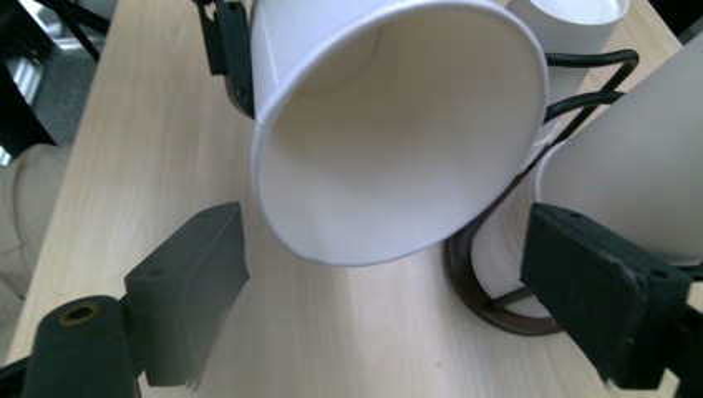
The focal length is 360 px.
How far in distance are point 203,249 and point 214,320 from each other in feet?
0.055

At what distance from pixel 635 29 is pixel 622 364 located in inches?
18.30

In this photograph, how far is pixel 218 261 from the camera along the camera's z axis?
0.078 meters

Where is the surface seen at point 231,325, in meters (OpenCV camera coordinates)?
(-0.081, 0.086, 0.242)

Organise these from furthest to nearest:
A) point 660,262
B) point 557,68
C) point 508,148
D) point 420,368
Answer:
1. point 420,368
2. point 557,68
3. point 508,148
4. point 660,262

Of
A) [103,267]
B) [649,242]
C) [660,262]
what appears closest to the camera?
[660,262]

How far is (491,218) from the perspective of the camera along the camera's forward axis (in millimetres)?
230

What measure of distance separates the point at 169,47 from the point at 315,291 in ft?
0.965

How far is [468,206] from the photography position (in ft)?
0.376

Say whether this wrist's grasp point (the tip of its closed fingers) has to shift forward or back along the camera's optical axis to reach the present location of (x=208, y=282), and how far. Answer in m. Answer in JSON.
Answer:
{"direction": "back", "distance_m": 0.039}

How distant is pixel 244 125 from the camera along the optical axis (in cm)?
32.1

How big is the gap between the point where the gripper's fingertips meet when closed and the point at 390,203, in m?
0.010

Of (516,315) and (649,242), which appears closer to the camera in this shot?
(649,242)

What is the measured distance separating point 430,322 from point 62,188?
1.002ft

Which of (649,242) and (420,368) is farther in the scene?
(420,368)

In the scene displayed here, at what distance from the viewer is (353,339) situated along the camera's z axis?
240 mm

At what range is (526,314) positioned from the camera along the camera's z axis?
0.760ft

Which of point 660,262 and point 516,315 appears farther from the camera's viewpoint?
point 516,315

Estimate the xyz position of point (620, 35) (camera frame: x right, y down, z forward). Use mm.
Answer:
(289, -174, 383)

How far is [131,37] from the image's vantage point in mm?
372

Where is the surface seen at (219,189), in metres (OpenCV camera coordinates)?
(-0.106, -0.007, 0.289)

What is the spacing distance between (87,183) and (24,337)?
118 mm

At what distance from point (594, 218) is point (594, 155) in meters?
0.025

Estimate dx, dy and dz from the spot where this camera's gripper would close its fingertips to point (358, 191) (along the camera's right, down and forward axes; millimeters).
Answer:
(-6, -9, 9)

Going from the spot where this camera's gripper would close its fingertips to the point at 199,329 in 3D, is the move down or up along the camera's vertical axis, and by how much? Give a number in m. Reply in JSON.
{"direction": "down", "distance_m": 0.019}

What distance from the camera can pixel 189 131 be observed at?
0.316 m

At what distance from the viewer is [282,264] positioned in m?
0.262
